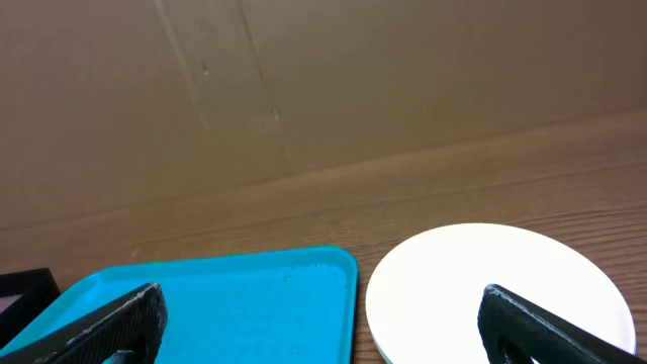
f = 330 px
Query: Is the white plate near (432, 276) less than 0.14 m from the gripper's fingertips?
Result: no
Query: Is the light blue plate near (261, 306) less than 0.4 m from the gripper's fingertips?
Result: yes
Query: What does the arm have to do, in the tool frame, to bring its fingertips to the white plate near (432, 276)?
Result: 0.108 m right, 0.147 m down and 0.181 m forward
